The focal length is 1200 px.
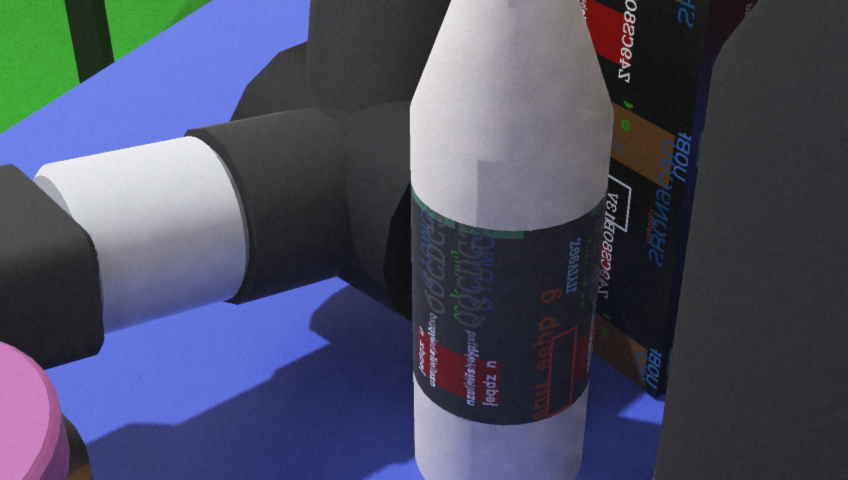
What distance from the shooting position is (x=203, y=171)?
1.274 ft

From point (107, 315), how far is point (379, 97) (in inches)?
4.68

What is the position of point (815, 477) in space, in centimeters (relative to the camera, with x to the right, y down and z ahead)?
(4.9, 3.0, 15.2)

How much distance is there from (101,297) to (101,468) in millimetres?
88

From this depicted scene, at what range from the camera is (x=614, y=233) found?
0.44 m

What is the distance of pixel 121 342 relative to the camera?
0.48 metres

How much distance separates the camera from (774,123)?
14.4 centimetres

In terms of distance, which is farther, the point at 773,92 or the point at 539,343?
the point at 539,343

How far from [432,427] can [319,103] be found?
121 millimetres

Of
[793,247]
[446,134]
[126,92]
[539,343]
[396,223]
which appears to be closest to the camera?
[793,247]

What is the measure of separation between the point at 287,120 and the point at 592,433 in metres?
0.16

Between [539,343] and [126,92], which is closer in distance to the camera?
[539,343]

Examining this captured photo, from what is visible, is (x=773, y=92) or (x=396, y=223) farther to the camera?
(x=396, y=223)

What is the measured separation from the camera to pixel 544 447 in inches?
15.56

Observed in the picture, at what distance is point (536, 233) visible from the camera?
344mm

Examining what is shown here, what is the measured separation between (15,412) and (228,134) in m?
0.17

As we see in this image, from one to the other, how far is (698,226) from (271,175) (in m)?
0.24

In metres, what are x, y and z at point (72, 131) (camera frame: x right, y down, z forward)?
(-0.183, -0.057, 0.628)

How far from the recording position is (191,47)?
0.71 meters

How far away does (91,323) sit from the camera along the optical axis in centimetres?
35.9

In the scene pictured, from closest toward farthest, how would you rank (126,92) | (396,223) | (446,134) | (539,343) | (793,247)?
1. (793,247)
2. (446,134)
3. (539,343)
4. (396,223)
5. (126,92)

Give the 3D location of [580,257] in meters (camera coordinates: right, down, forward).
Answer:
(0.047, 0.005, 0.358)

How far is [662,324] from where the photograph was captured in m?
0.43
